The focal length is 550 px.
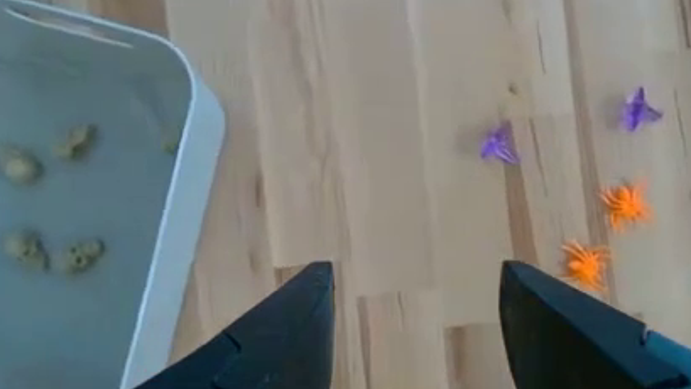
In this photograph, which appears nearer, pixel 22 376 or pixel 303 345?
pixel 303 345

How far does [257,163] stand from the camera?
1.018ft

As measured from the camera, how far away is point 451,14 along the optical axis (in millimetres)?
304

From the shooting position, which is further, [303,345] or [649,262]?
[649,262]

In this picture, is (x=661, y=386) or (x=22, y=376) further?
(x=22, y=376)

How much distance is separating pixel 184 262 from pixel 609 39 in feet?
0.866

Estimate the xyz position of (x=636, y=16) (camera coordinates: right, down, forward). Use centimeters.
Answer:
(16.5, -10.1, 30.0)

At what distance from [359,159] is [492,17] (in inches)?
4.31

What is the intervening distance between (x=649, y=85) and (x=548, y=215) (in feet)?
0.307

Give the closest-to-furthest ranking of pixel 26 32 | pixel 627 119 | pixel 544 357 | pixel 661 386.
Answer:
1. pixel 661 386
2. pixel 544 357
3. pixel 26 32
4. pixel 627 119

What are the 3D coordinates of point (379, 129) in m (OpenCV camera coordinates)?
(0.020, -0.036, 0.307)

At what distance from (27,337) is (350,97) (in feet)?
0.735

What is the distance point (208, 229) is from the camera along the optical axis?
0.312m

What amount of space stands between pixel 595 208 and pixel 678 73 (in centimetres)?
9.0

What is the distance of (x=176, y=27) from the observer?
31.0cm

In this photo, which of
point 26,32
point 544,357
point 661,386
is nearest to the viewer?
point 661,386

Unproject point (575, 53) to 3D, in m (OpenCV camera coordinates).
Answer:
(0.130, -0.080, 0.302)

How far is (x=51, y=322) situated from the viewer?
0.313m

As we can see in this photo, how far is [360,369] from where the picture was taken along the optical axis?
0.310m

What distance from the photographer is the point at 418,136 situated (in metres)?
0.306

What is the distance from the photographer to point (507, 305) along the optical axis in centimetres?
10.0

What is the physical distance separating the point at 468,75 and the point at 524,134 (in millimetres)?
46

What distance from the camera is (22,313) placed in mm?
313
